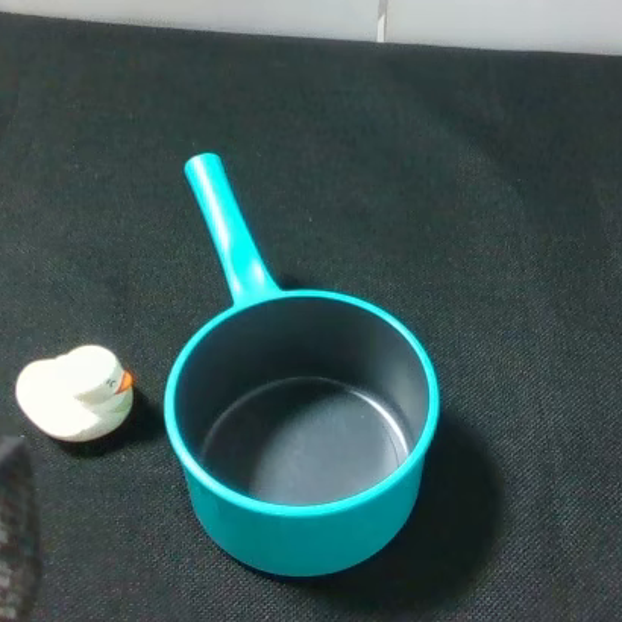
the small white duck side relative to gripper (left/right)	left
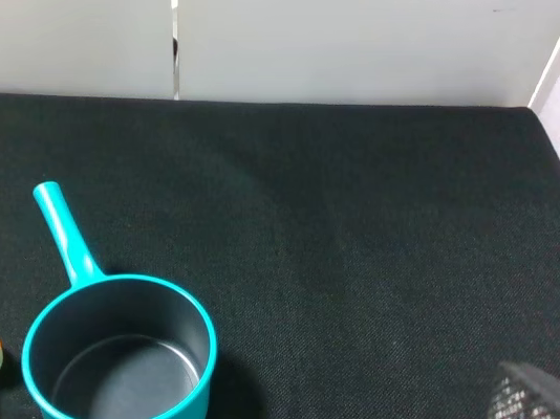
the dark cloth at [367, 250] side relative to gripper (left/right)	right
